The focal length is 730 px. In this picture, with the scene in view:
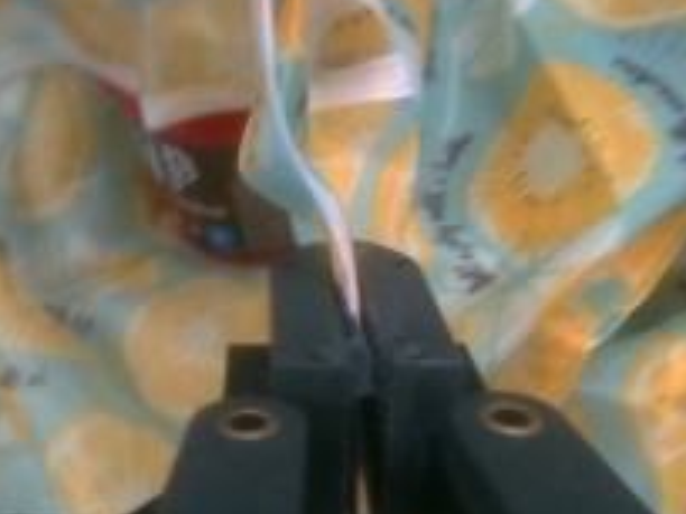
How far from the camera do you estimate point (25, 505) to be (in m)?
0.18

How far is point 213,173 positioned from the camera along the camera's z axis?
0.639 ft

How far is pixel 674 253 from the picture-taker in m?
0.17

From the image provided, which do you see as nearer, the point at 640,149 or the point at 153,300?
the point at 640,149

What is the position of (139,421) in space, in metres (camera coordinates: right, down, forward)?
(-0.056, 0.045, 0.196)

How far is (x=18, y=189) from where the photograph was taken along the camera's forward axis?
0.21 meters

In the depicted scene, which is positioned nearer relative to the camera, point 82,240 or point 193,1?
point 193,1

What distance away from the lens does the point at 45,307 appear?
0.21 metres

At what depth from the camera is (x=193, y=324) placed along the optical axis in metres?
0.21

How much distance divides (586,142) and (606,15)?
0.139 feet

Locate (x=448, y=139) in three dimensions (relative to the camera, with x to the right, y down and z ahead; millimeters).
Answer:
(26, -29, 186)

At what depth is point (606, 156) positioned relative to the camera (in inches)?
6.19

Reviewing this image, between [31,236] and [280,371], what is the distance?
0.17 m

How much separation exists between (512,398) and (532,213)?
9.6cm

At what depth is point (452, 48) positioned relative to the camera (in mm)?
198

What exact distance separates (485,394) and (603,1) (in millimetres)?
141

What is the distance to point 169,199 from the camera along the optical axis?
216 millimetres

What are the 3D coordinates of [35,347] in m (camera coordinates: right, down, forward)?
(-0.091, 0.027, 0.208)

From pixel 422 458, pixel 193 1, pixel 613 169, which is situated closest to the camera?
pixel 422 458

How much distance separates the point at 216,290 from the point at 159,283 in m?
0.02

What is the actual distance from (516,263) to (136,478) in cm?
10.9

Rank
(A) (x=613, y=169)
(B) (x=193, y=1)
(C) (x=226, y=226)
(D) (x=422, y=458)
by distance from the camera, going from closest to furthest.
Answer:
(D) (x=422, y=458) → (A) (x=613, y=169) → (B) (x=193, y=1) → (C) (x=226, y=226)

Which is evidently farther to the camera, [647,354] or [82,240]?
[82,240]
